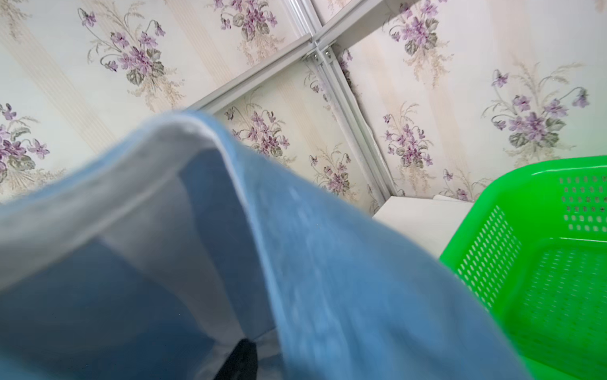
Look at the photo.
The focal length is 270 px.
<question>What's the distance from my viewpoint to the spot at (518, 216)? Reply in plain English.</question>
<answer>In camera coordinates, the spot at (518, 216) has a depth of 352 mm.</answer>
<question>Give me the range from the camera to the spot at (383, 63). Reply in plain English.</question>
<answer>From where the picture was taken, the spot at (383, 63) is about 532 mm away.</answer>
<question>Give the 3D distance separating the spot at (518, 216) and the spot at (431, 64). Reply in plain English.</question>
<answer>Between the spot at (518, 216) and the spot at (431, 64), the distance is 264 mm.</answer>
<question>What's the depth of the spot at (431, 64) in this frame? Reply in plain English.</question>
<answer>From where the picture was taken, the spot at (431, 64) is about 463 mm away.</answer>
<question>The spot at (405, 80) is less than 320 mm from camera, true? Yes or no?</question>
<answer>no</answer>
<question>How far away does the spot at (479, 222) sit from the point where this was shot? Reply in plain English.</question>
<answer>Looking through the camera, the spot at (479, 222) is about 326 mm away.</answer>
<question>How far from the camera would you say the spot at (255, 50) is? Reply in plain English.</question>
<answer>Looking through the camera, the spot at (255, 50) is about 545 mm away.</answer>
<question>Based on this photo, what's the distance between the spot at (479, 222) and the spot at (283, 101)? Reply in plain English.</question>
<answer>distance from the spot at (479, 222) to the spot at (283, 101) is roughly 419 mm</answer>
